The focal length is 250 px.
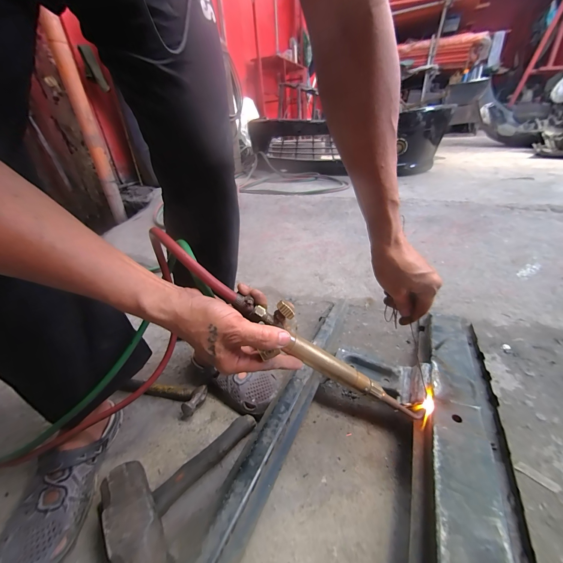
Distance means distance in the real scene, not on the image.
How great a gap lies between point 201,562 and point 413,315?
0.41m

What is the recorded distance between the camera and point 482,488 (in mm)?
312

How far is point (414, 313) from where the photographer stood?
37.3 cm

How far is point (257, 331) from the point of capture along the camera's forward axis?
0.25 m

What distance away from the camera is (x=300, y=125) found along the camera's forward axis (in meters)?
1.74

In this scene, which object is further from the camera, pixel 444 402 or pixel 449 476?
pixel 444 402

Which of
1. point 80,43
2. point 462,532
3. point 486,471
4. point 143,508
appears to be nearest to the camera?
point 462,532

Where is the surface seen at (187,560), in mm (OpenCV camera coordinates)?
(-114, 336, 305)

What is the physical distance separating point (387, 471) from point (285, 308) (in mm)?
369

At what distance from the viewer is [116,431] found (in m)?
0.50

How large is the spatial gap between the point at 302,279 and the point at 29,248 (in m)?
0.80

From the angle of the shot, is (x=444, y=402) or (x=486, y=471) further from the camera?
(x=444, y=402)

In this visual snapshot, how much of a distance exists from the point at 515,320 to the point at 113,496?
0.97m

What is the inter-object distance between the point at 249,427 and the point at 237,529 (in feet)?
0.54

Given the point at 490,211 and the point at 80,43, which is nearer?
the point at 490,211

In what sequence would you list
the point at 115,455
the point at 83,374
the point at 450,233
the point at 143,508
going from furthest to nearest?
1. the point at 450,233
2. the point at 115,455
3. the point at 83,374
4. the point at 143,508

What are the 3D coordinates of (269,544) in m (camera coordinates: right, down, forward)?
(-0.018, 0.379, 0.366)

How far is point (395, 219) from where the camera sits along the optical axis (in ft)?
1.05

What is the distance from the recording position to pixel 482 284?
2.647 feet

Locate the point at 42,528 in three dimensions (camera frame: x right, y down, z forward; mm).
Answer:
(-341, 352, 361)

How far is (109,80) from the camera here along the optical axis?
1.54 m

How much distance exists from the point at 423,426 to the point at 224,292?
15.84 inches

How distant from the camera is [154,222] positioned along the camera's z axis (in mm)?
1437
